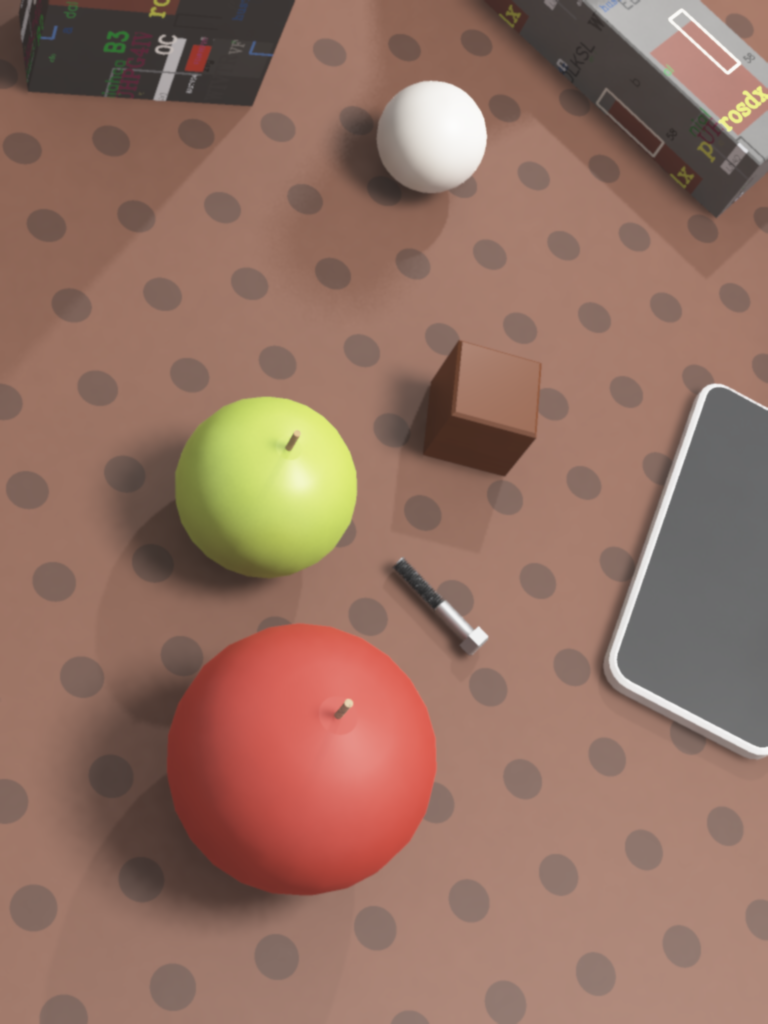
Tell me if the bolt at pixel (x=442, y=608) is beyond 10 inches from the camera.
a: No b: Yes
b
Tell me if the spot at (x=165, y=5) is beyond 50 inches from the camera.
a: No b: Yes
a
Tell me if the block at pixel (x=482, y=408) is beyond 18 inches from the camera.
a: No b: Yes
b
Tell me if the ball at pixel (x=431, y=137) is beyond 10 inches from the camera.
a: Yes b: No
a
